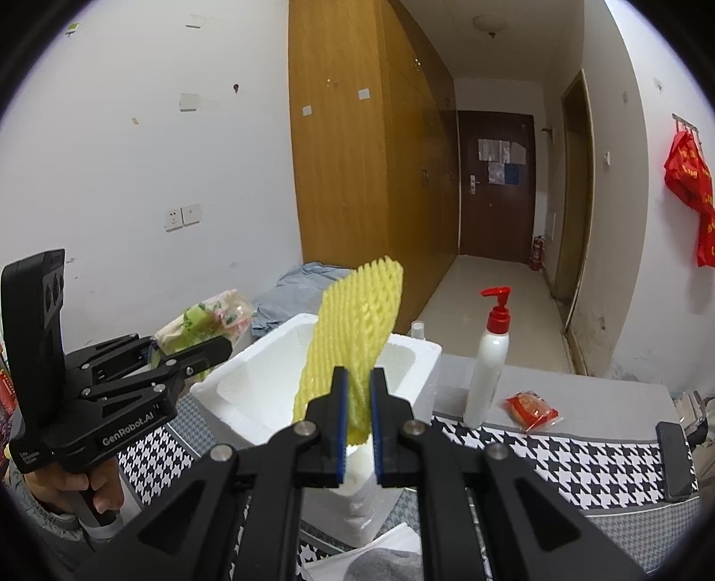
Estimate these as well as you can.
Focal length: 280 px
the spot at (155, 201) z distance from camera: 808mm.
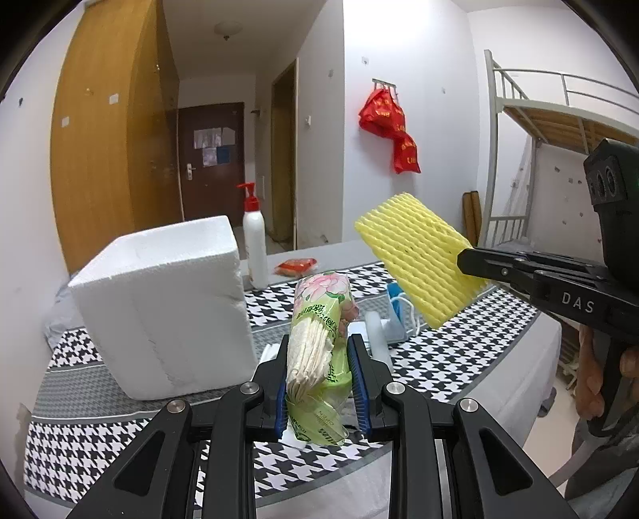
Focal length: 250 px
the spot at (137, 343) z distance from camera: 182mm.
